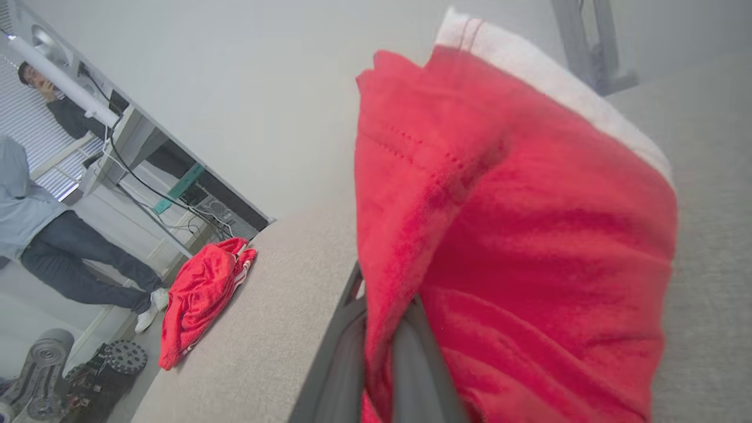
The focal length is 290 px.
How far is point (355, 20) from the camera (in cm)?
51.1
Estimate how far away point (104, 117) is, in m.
0.99
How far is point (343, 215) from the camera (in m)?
0.40
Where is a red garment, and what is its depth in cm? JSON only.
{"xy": [212, 274], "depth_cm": 44.3}
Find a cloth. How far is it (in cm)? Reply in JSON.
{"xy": [69, 241], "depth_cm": 149.2}
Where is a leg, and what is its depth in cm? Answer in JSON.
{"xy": [59, 269], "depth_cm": 149.4}
